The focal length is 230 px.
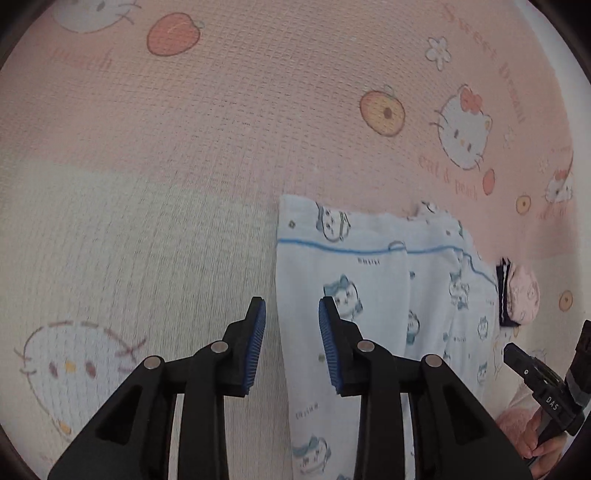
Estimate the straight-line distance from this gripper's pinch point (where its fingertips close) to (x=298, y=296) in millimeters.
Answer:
32

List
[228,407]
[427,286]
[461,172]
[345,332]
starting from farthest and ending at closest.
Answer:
[461,172] → [427,286] → [228,407] → [345,332]

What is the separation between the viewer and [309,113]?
208mm

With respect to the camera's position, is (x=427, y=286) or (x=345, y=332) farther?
(x=427, y=286)

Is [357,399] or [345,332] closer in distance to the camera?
[345,332]

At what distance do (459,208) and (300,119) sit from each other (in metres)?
0.288

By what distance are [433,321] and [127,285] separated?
26.5 cm

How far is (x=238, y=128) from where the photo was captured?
0.182 meters

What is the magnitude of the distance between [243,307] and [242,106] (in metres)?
0.183

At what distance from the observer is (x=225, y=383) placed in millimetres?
64

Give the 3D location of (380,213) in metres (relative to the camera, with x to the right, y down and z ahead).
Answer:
(0.091, -0.033, 0.217)

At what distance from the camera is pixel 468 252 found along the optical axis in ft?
0.762

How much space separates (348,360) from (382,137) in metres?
0.249

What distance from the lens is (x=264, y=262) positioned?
6.32 inches

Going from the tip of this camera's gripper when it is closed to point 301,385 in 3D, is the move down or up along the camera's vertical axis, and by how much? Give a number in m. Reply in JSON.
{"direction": "down", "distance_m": 0.063}

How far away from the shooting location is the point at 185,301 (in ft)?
0.435

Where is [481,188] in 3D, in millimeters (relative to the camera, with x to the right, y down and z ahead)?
(396, -121, 339)

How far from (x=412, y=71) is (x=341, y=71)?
0.104m

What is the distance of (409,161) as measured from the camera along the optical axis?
9.84 inches

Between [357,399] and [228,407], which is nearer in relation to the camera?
[228,407]

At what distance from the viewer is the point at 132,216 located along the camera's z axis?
0.133 meters

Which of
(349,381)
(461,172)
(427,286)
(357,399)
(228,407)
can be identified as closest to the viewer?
(349,381)

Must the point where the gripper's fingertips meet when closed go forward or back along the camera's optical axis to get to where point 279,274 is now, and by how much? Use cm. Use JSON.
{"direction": "forward", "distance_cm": 3.2}

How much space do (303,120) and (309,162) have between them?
1.99 inches

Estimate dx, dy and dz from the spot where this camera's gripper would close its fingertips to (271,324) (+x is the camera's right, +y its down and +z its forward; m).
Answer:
(-0.013, 0.019, 0.018)

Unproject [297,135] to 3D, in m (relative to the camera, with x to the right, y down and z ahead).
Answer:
(0.006, -0.107, 0.201)

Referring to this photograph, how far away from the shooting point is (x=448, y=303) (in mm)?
196
